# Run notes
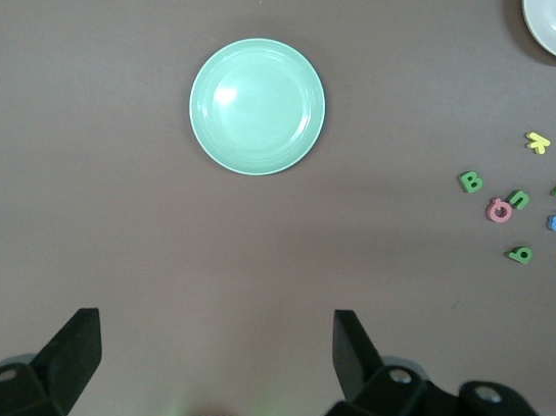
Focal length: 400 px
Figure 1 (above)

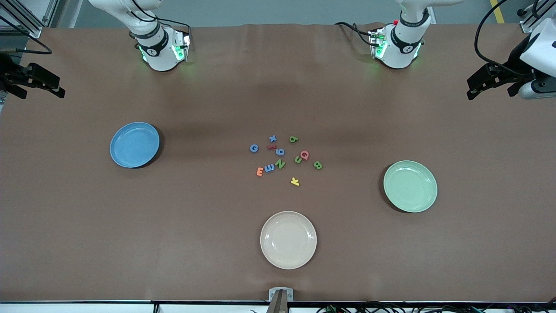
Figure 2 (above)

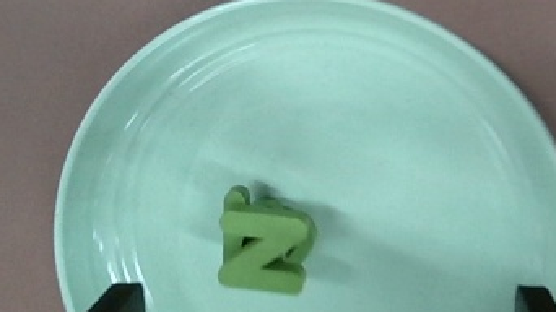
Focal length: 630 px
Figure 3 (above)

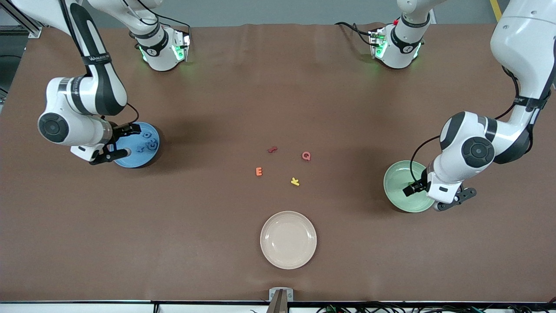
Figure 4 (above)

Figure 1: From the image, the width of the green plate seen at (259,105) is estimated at twenty centimetres.
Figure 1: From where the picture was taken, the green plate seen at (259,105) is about sixty-one centimetres away.
